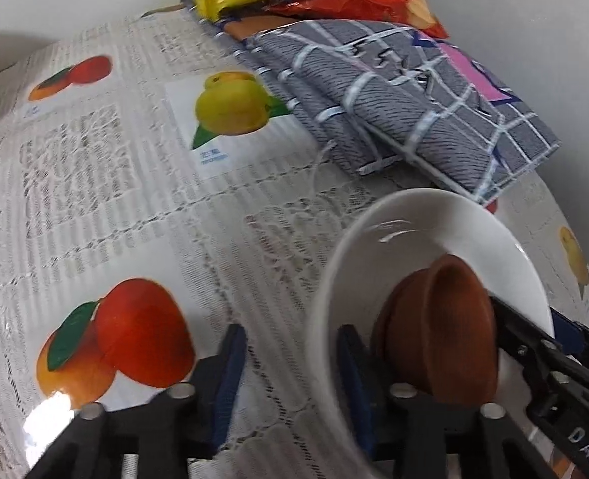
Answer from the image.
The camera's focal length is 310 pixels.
Prompt: Depth reading at the spot at (476, 112)?
a: 21.9cm
b: 37.5cm
Response: a

Prompt: is the camera less than 6cm away from the spot at (302, 385)
a: Yes
b: No
Response: b

Prompt: From where this photo was taken, how far away is the spot at (273, 54)?
a: 4.8cm
b: 9.2cm
c: 17.8cm
Response: c

Prompt: please estimate depth for the spot at (83, 92)
a: 18.1cm
b: 11.5cm
c: 7.4cm
Response: a

